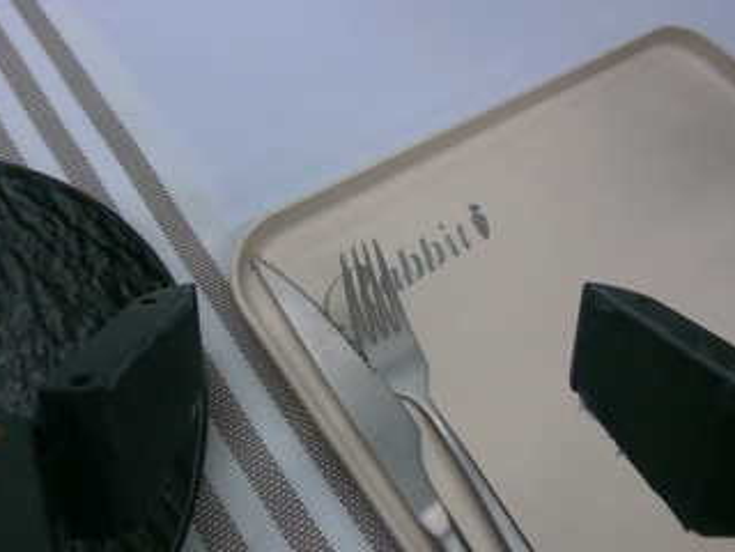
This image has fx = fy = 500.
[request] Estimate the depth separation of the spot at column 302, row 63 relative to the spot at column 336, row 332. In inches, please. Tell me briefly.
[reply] Around 3.1 inches deeper.
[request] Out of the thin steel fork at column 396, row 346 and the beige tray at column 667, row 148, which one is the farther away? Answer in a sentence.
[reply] The beige tray is farther.
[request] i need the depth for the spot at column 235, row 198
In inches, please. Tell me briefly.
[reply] Looks like 9.1 inches.
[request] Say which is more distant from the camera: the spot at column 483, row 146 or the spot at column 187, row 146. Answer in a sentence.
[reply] I'd go with the spot at column 483, row 146.
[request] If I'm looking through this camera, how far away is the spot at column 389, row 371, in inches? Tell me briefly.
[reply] Estimated at 8.0 inches.
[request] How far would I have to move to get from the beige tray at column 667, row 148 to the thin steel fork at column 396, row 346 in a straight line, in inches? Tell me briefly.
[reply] Around 8.8 inches.
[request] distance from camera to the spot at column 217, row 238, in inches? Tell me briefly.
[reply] Estimated at 8.6 inches.
